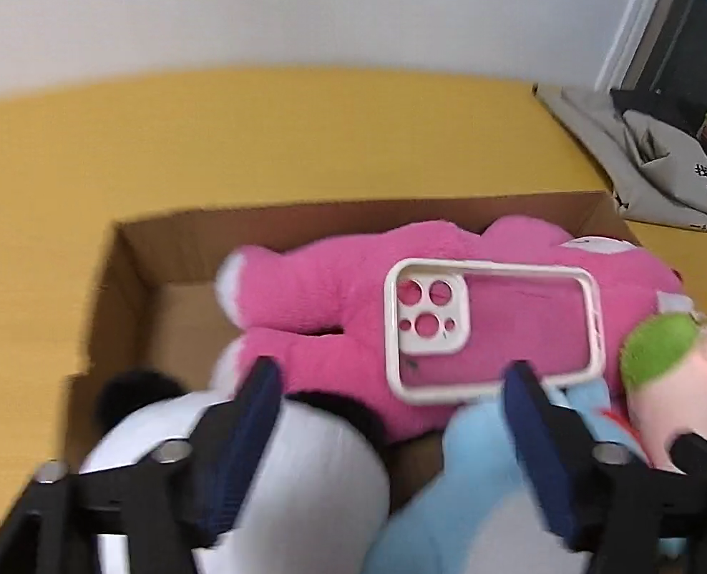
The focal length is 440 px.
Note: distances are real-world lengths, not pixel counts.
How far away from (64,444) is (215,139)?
0.410 meters

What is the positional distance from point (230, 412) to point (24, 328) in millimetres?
353

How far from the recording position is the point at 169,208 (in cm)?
42.9

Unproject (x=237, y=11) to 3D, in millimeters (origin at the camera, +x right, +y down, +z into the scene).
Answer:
(-177, -390, 531)

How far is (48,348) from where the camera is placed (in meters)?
0.313

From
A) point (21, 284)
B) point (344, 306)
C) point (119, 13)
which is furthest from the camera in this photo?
point (119, 13)

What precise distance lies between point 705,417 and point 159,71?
0.771 m

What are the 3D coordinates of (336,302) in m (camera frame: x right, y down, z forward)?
(-0.011, 0.010, 0.287)

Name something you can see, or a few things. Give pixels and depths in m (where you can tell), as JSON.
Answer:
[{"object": "pink plush toy", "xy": [310, 297], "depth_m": 0.291}, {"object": "cardboard box", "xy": [132, 254], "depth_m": 0.336}, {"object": "clear phone case", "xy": [493, 326]}, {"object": "blue plush toy", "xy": [461, 540]}, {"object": "white plush toy", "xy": [310, 476]}]

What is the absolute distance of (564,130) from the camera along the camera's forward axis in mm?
634

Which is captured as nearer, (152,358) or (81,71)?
(152,358)

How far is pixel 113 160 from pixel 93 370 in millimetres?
315

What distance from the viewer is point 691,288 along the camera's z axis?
0.440 meters

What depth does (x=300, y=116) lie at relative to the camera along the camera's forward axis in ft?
1.847

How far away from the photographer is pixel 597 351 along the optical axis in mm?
241

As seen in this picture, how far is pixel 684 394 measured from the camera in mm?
202

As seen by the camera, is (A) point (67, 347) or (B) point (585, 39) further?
(B) point (585, 39)

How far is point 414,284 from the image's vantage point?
0.236m
